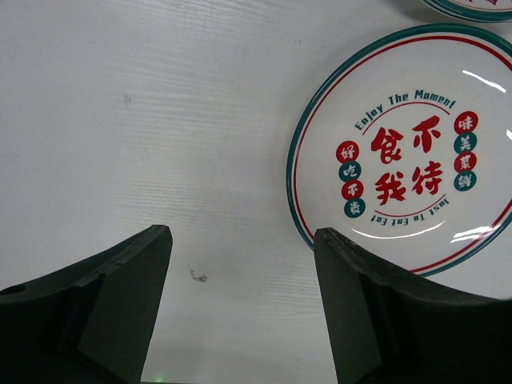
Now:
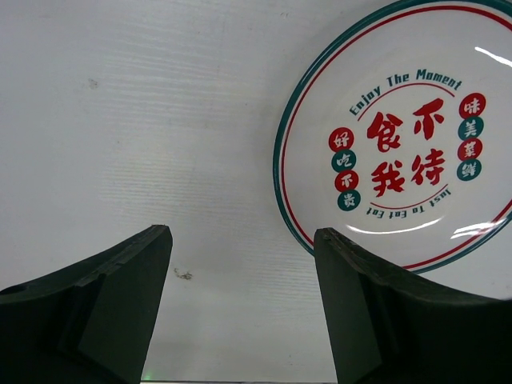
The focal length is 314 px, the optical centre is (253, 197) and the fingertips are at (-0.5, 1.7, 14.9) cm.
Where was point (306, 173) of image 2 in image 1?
[316, 182]
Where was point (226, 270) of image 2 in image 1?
[238, 273]
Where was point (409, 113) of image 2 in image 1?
[408, 128]
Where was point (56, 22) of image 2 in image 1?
[99, 46]
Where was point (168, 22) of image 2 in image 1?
[196, 47]
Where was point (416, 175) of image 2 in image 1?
[416, 185]
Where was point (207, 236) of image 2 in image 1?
[223, 240]
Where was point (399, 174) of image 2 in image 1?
[401, 184]
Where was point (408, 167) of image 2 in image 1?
[409, 178]
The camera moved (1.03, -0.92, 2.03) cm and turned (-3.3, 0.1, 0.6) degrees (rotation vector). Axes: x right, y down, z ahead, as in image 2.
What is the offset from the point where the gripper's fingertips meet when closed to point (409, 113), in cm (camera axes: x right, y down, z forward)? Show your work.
In image 1: (408, 128)
Lens distortion: small
With the camera's turn undone = (408, 128) rotated by (3.3, -0.1, -0.6) degrees = (409, 107)
Disparity in y = 107 - 113 = -6 px, too small to triangulate
Estimated depth ≈ 21.7 cm
Right of the camera ≈ 10.9 cm
Down from the camera ≈ -5.9 cm
From the fingertips = (right, down, depth) - fingertips = (10.9, -5.9, 21.7) - (-0.5, 1.7, 14.9) = (11.4, -7.6, 6.8) cm
Between the fingers? no
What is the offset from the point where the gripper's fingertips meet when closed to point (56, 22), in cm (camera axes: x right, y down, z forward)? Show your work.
In image 1: (99, 46)
Lens distortion: small
With the camera's turn undone = (99, 46) rotated by (3.3, -0.1, -0.6) degrees = (92, 25)
Disparity in x = 92 - 56 = 36 px
Pixels from centre = 92 - 253 = -161 px
Depth = (focal length · move right - pixels from centre · move ahead) / disparity = (314 · 1.03 - (-161) · 2.03) / 36 = (323.42 - (-326.83)) / 36 = 650.25 / 36 = 18.1 cm
Right of the camera ≈ -11.5 cm
Down from the camera ≈ -10.3 cm
From the fingertips = (right, down, depth) - fingertips = (-11.5, -10.3, 18.1) - (-0.5, 1.7, 14.9) = (-11.0, -12.0, 3.2) cm
Between the fingers? no
